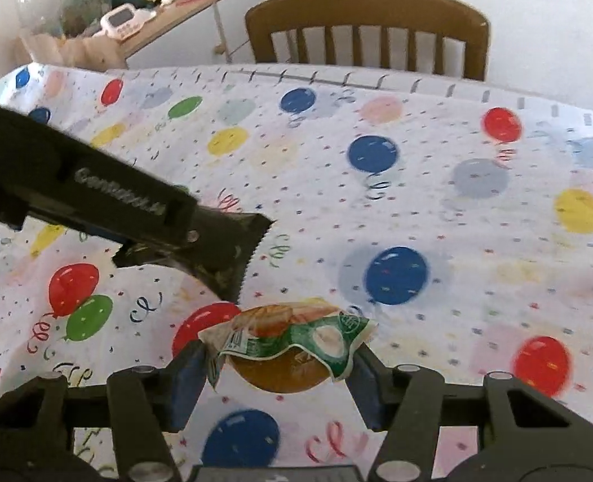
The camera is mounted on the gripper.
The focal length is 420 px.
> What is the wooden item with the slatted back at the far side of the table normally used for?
sitting on
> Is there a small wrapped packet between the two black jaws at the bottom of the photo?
Yes, a small wrapped packet is between the jaws.
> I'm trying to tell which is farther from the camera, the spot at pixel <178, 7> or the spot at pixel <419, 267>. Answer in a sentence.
Of the spot at pixel <178, 7> and the spot at pixel <419, 267>, the one farther from the camera is the spot at pixel <178, 7>.
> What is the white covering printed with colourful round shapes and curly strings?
It is a tablecloth with a balloon pattern.
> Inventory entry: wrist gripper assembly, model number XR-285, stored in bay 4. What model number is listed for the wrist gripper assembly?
The model number listed is XR-285.
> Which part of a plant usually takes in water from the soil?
the roots
